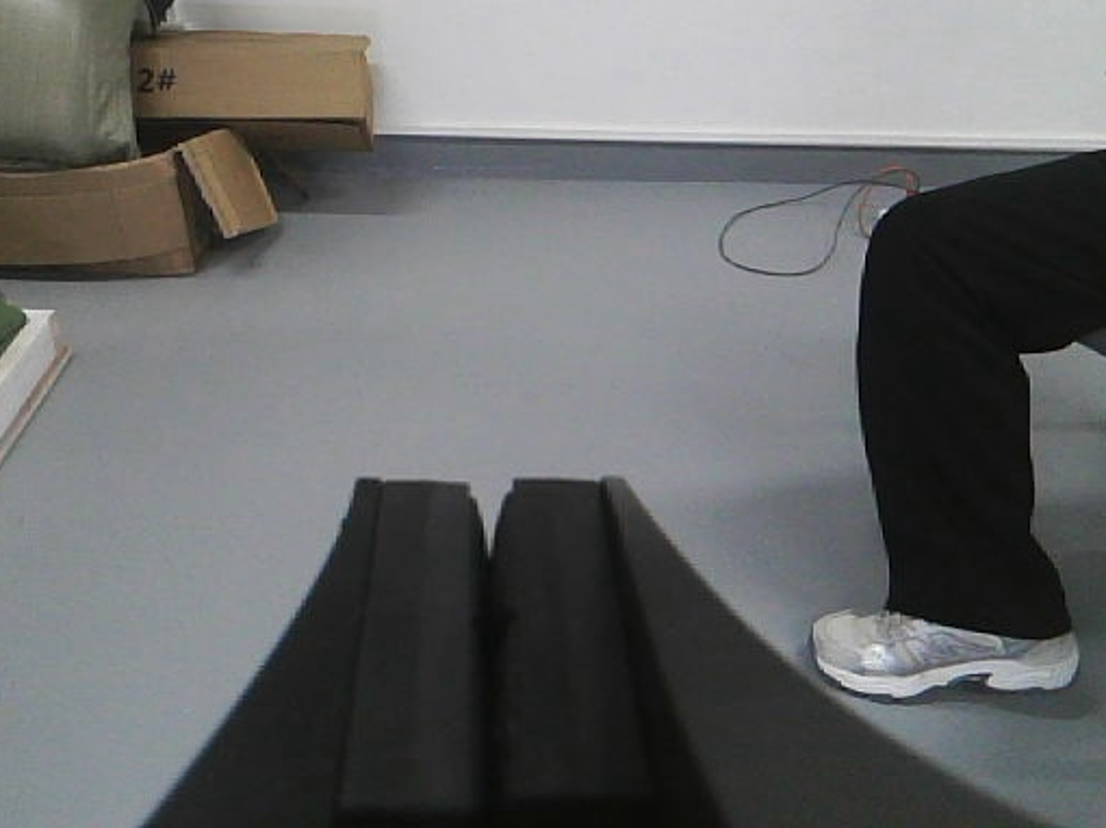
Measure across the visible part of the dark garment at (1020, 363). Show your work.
Real size ≈ 51.2 cm
Edge pixels: (1020, 172), (1020, 636)
Apparent size = 636 − 172 = 464 px
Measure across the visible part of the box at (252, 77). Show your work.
Real size ≈ 25.1 cm
Edge pixels: (252, 33), (252, 146)
Apparent size = 146 − 33 = 113 px
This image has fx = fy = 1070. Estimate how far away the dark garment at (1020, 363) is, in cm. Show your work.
Distance from the camera = focal length × real size ÷ apparent size = 1070 × 51.2 ÷ 464 = 118.1 cm
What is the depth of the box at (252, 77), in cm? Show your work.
Distance from the camera = focal length × real size ÷ apparent size = 1070 × 25.1 ÷ 113 = 237.7 cm
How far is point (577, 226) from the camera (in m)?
2.376
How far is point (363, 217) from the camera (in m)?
2.390
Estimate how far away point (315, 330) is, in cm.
194.7
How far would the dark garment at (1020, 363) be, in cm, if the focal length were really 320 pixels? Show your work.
Distance from the camera = focal length × real size ÷ apparent size = 320 × 51.2 ÷ 464 = 35.3 cm
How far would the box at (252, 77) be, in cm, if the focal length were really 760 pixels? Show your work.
Distance from the camera = focal length × real size ÷ apparent size = 760 × 25.1 ÷ 113 = 168.8 cm
